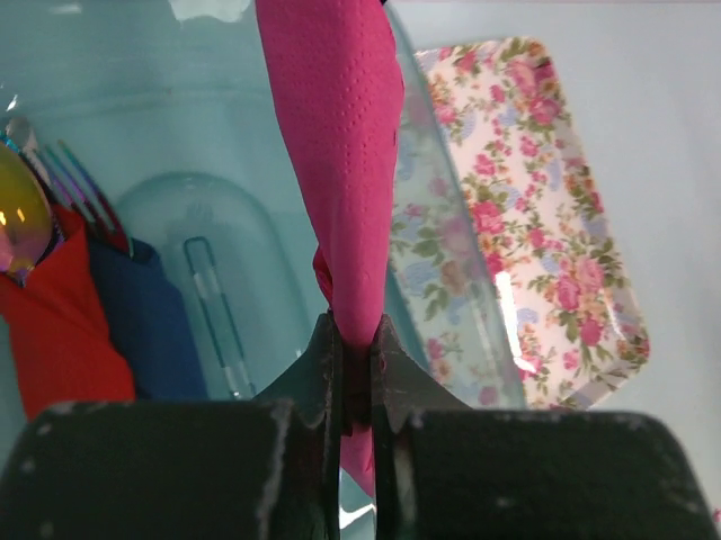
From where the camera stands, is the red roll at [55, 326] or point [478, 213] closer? red roll at [55, 326]
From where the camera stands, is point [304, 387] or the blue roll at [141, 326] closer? point [304, 387]
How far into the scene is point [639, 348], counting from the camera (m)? 0.379
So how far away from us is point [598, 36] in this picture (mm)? 421
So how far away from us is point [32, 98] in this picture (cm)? 21.5
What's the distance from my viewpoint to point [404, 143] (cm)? 31.0
